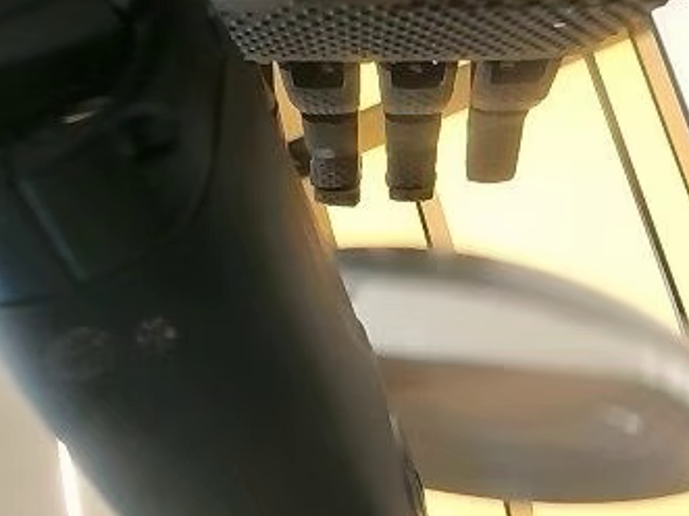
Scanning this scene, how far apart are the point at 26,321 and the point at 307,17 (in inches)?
1.58

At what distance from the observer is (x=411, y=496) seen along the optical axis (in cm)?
9.5

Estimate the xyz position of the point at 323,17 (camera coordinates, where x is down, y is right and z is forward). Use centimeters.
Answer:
(-2.4, -0.2, 6.6)

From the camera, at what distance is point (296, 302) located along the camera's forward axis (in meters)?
0.065

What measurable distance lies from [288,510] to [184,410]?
20mm

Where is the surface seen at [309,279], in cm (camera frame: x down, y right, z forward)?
(0.2, -0.4, 6.7)

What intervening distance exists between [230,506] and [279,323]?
2.6 centimetres

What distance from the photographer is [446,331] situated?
164 millimetres

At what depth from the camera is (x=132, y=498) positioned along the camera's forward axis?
0.076m

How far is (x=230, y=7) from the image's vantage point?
2.32 inches

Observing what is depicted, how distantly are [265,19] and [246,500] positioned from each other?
5.3 centimetres

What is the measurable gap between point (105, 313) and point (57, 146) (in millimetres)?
16

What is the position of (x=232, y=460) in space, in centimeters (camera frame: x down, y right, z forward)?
(2.3, -1.3, 6.9)

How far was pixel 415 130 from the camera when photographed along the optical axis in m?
0.150

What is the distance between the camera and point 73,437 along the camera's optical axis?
0.070m

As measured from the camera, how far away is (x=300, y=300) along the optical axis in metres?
0.066

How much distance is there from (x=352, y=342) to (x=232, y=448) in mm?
19

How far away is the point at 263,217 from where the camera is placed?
2.40 inches
